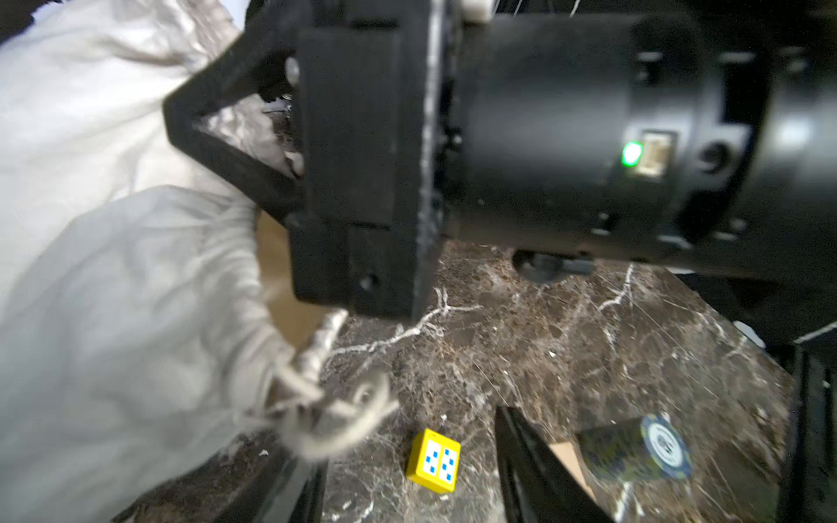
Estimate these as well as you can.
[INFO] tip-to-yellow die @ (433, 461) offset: 16 millimetres to the right, 132 millimetres down, 63 millimetres forward
